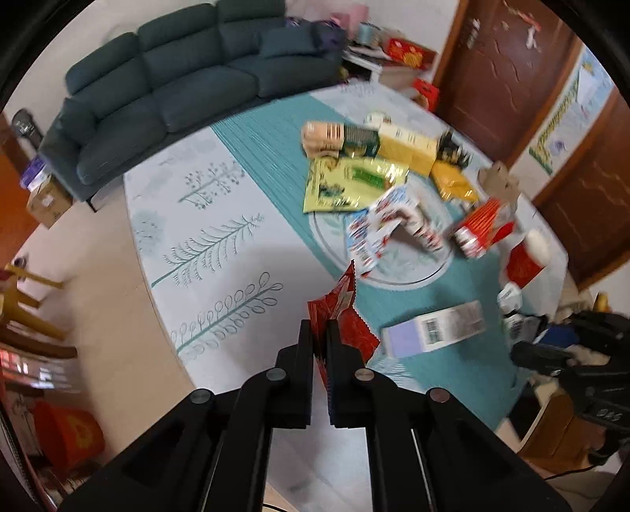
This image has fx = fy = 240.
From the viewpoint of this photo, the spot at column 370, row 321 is 23.0 cm away.
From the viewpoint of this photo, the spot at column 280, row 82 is 111.8 cm away.
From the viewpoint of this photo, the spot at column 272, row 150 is 33.1 cm away.
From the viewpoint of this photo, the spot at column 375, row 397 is 6.8 cm away.
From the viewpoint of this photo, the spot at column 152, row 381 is 71.7 cm away.
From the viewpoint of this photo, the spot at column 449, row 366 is 21.1 cm away.
